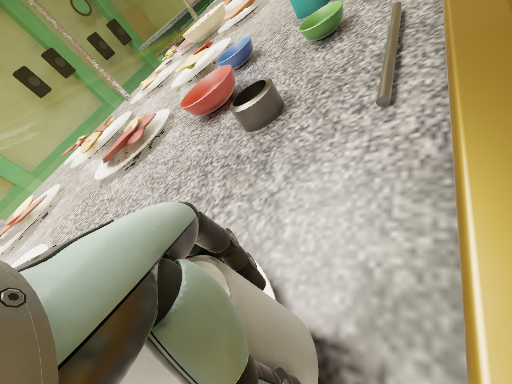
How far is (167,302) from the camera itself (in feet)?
0.26

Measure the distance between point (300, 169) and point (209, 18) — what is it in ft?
5.62

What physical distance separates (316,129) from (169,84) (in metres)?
1.32

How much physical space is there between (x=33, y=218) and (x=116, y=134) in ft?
1.77

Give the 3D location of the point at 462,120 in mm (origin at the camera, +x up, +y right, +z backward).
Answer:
(65, 188, -237)

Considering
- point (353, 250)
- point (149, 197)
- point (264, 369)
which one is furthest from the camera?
point (149, 197)

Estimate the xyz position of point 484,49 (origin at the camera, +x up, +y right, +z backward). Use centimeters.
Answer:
(15.1, 24.3, -27.7)

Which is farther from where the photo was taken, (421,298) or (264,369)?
(421,298)

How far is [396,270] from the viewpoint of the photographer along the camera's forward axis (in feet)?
0.71

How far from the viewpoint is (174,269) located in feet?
0.28

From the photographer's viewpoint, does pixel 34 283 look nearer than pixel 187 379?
Yes

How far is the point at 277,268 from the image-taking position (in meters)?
0.28

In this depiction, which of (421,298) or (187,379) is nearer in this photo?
(187,379)

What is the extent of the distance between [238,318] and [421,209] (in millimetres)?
213

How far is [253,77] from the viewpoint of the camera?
73.7cm

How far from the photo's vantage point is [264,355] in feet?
0.43

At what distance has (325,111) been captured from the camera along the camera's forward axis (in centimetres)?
42.5

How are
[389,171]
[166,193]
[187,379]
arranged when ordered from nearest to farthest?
[187,379]
[389,171]
[166,193]

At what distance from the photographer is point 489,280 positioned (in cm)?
15.6

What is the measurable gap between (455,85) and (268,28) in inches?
36.52

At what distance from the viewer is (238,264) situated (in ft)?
0.58

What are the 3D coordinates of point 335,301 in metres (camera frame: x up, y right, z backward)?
(-0.095, 0.069, -0.227)
